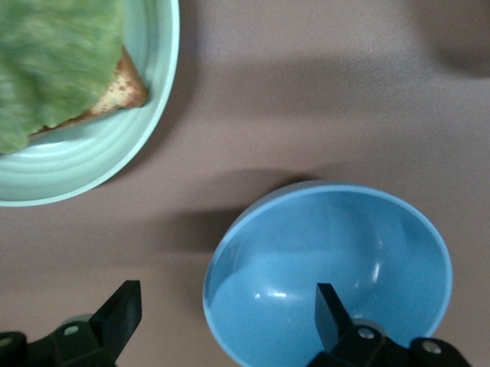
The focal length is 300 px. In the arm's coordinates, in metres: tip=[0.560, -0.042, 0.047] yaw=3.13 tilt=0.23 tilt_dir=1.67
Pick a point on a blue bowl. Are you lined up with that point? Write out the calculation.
Blue bowl: at (353, 237)
Where the gripper would land: (229, 274)
Error right in the image ≈ 0.084 m
Error up in the image ≈ 0.013 m
Image right, in the arm's axes = (cos(yaw), sin(yaw)) = (cos(3.13), sin(3.13)) = (-1.000, 0.012)
Image up, in the arm's axes = (-sin(yaw), cos(yaw)) = (-0.012, -1.000)
Move = error right · image right + error up · image up = 0.084 · (-1.000, 0.012) + 0.013 · (-0.012, -1.000) = (-0.084, -0.012) m
Target = tip + move = (0.560, -0.042) + (-0.084, -0.012) = (0.476, -0.054) m
Distance to move = √((-0.084)² + (-0.012)²) = 0.085 m
Lined up (within 0.02 m)? 0.085 ≥ 0.02, so no
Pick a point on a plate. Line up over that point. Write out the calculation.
Plate: at (72, 160)
Where the gripper would land: (229, 274)
Error right in the image ≈ -0.095 m
Error up in the image ≈ 0.071 m
Image right, in the arm's axes = (cos(yaw), sin(yaw)) = (cos(3.13), sin(3.13)) = (-1.000, 0.012)
Image up, in the arm's axes = (-sin(yaw), cos(yaw)) = (-0.012, -1.000)
Move = error right · image right + error up · image up = -0.095 · (-1.000, 0.012) + 0.071 · (-0.012, -1.000) = (0.094, -0.072) m
Target = tip + move = (0.560, -0.042) + (0.094, -0.072) = (0.654, -0.114) m
Distance to move = √(0.094² + (-0.072)²) = 0.118 m
Lined up to begin with (within 0.02 m)? 0.118 ≥ 0.02, so no
